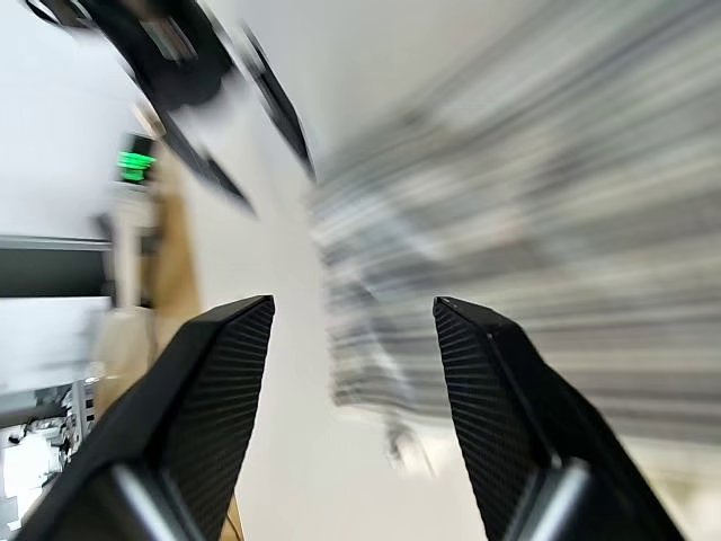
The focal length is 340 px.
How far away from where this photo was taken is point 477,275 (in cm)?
18.8

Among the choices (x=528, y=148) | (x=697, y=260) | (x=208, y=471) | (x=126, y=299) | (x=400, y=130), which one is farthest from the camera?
(x=126, y=299)

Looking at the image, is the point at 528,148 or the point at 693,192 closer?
the point at 693,192

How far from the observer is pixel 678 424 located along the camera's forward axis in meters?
0.13

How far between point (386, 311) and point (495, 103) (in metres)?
0.14

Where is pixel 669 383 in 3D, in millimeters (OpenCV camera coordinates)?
(120, 37, 133)

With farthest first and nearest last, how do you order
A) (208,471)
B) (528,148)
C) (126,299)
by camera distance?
(126,299) > (528,148) > (208,471)

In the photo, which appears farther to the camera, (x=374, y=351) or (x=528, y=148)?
(x=374, y=351)

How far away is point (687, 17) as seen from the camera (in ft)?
0.41

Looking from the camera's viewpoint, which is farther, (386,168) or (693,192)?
(386,168)

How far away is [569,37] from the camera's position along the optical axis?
0.508ft

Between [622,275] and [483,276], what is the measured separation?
60mm

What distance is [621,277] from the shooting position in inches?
5.64

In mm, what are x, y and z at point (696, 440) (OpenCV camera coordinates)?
(126, 57, 127)

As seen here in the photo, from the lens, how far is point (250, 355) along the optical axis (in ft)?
0.28

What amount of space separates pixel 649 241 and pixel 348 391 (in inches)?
8.02

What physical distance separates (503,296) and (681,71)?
112mm

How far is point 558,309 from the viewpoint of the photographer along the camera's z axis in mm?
161

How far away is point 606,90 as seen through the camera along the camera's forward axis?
0.15 m

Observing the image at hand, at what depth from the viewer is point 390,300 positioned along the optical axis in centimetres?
22.8

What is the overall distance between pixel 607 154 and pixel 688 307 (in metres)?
0.07

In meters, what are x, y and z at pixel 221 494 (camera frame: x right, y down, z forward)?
(-0.028, 0.042, 0.069)
